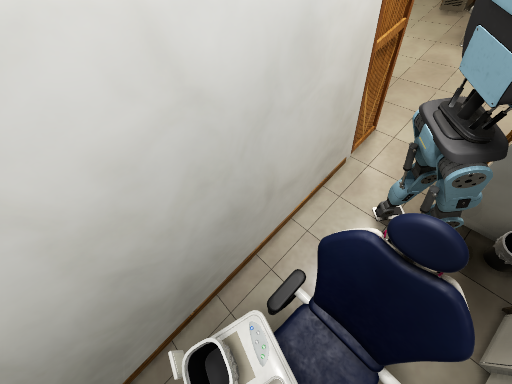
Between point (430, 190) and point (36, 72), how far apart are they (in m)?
1.475

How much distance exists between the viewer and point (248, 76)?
91.6 cm

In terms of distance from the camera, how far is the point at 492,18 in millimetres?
701

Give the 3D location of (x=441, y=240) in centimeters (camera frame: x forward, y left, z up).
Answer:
(70.5, -56.9, -14.9)

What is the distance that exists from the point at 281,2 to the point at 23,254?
1198mm

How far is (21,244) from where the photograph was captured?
679 millimetres

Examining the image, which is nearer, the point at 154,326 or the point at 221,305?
the point at 154,326

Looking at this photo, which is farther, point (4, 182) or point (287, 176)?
point (287, 176)

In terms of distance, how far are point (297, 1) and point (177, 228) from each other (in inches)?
42.65

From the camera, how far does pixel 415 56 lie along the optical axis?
115.99 inches

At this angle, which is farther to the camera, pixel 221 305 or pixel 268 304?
pixel 221 305

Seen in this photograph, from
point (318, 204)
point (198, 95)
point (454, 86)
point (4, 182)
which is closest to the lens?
point (4, 182)

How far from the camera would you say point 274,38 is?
904mm

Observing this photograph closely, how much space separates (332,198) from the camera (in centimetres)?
210.7

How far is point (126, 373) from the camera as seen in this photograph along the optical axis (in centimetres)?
155.4

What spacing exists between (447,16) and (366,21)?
3316 millimetres

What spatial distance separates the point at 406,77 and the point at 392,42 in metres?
1.405

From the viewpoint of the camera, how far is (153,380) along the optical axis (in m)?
1.628

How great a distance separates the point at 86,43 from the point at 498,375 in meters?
2.263

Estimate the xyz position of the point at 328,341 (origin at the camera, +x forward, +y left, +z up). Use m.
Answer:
(1.131, -0.357, -0.736)

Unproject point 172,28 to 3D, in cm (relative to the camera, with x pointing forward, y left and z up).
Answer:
(64.6, 23.5, 46.0)

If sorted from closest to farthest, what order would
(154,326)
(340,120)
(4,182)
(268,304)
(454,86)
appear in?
(4,182), (268,304), (154,326), (340,120), (454,86)

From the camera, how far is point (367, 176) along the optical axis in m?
2.156
